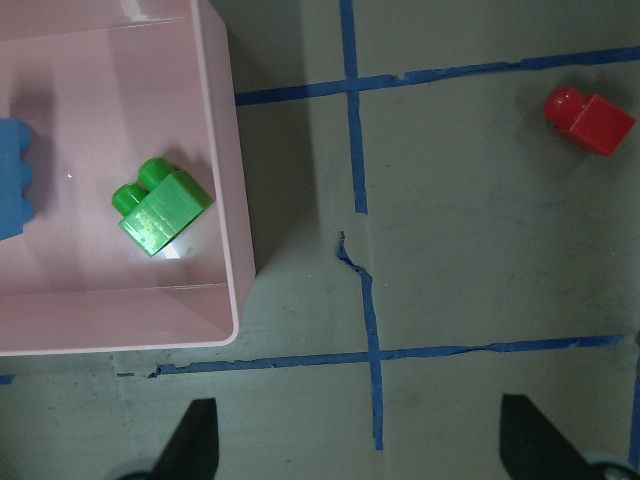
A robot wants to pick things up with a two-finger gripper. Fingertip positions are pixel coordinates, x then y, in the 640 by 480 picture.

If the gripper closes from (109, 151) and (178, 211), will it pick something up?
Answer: No

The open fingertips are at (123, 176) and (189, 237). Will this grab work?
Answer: Yes

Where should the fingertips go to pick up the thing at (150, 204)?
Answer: [[141, 148], [186, 249]]

